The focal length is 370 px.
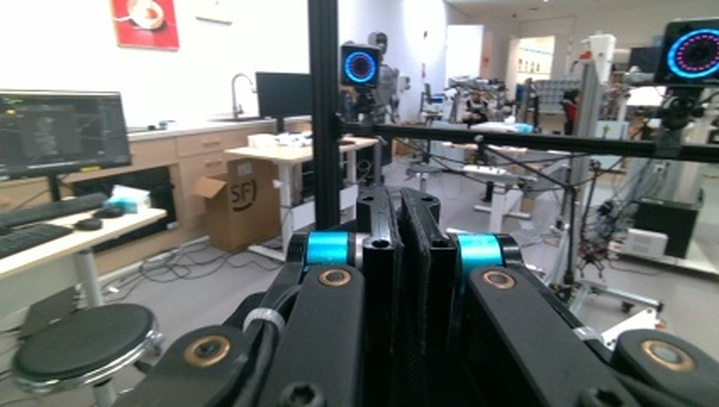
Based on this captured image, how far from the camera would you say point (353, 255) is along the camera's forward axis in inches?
3.28

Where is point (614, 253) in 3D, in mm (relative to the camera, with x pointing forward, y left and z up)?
(2636, -1840, -363)

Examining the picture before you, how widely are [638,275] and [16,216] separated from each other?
3.32 metres

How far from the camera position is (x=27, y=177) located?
1386mm

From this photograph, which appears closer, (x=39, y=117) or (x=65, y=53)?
(x=39, y=117)

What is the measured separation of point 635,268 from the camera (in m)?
2.49

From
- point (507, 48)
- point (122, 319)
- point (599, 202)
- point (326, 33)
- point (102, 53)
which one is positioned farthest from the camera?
point (507, 48)

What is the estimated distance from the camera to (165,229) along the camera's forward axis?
8.554 feet

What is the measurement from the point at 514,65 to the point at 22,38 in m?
5.12

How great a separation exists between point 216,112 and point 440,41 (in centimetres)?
356.2

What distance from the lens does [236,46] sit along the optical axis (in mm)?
3342

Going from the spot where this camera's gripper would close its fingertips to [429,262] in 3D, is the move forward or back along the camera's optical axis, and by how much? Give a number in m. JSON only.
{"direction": "back", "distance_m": 0.034}

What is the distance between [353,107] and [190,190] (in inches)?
75.03

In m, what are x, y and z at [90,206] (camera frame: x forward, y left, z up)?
(1.487, 1.097, -0.011)

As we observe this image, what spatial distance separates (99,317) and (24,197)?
125.2 centimetres

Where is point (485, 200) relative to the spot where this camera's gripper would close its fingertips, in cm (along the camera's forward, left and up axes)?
(362.5, -127.0, 3.1)

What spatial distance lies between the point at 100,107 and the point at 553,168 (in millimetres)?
1925

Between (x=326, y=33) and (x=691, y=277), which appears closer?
(x=326, y=33)

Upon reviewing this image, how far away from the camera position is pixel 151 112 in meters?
2.80

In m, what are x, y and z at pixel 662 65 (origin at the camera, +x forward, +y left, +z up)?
(0.776, -0.643, 0.294)

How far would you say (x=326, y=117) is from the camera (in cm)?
136.4

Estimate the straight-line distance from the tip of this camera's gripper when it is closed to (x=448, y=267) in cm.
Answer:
3.6

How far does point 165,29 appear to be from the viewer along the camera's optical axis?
279.6cm

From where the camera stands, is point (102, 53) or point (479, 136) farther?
point (102, 53)

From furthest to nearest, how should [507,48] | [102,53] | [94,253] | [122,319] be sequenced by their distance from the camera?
1. [507,48]
2. [102,53]
3. [94,253]
4. [122,319]

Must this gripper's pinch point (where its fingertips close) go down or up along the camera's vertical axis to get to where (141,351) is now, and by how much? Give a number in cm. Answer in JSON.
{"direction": "down", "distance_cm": 39.5}

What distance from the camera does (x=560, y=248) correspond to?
1.76 m
